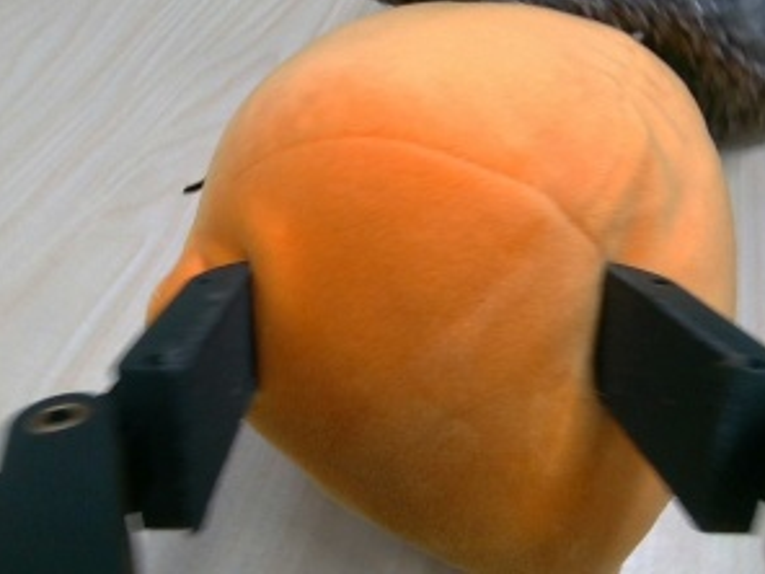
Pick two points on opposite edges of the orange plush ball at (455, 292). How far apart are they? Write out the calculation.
Real size: about 9.5 cm
Endpoints: (362, 509), (575, 18)
Size in the image = sqrt((575 - 362)^2 + (509 - 18)^2) = 535 px
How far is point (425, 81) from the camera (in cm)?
9.0
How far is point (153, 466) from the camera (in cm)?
6.5
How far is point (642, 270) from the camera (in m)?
0.086
